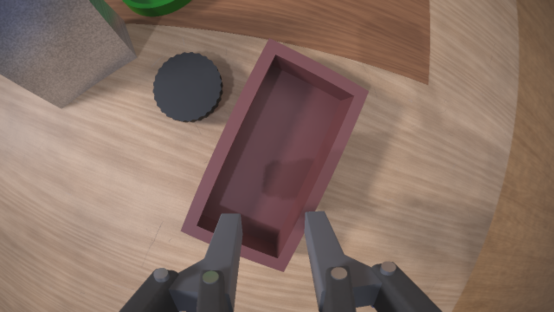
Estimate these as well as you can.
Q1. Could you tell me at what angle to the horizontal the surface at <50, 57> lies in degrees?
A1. 72

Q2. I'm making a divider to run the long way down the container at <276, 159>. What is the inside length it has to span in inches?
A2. 4

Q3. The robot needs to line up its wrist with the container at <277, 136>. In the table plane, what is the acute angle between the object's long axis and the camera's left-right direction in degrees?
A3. 65

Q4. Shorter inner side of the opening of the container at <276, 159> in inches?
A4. 2

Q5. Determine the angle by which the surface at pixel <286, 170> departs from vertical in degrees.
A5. 90

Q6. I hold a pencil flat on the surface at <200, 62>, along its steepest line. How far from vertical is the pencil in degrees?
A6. 90

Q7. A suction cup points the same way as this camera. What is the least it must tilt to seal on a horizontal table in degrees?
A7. 8

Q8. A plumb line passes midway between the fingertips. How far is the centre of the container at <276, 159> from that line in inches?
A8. 1

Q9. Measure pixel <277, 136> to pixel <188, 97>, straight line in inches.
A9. 2

